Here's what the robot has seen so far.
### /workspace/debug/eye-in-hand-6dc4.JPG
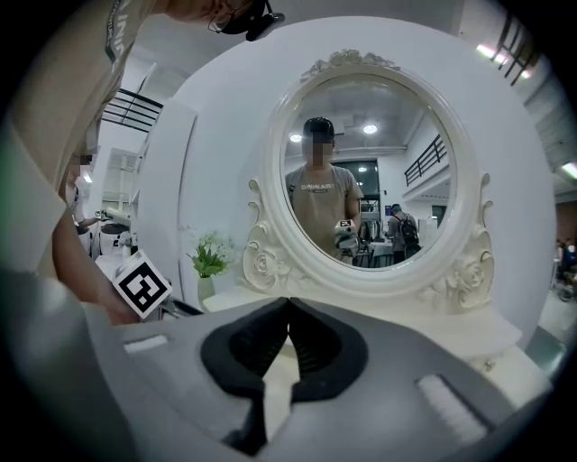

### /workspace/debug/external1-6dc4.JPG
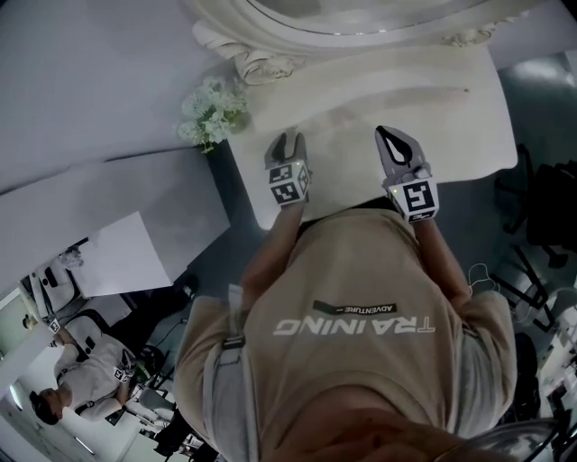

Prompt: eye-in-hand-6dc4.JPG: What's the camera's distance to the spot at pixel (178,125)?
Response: 64.1 cm

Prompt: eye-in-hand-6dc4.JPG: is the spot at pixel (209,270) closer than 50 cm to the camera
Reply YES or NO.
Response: YES

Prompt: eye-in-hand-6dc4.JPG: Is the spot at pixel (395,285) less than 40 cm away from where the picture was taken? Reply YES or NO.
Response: YES

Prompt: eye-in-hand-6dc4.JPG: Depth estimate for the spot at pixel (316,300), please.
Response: 30.5 cm

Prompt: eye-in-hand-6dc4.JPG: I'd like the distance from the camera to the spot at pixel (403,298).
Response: 21.9 cm

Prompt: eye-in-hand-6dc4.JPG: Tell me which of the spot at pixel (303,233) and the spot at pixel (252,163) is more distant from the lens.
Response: the spot at pixel (252,163)

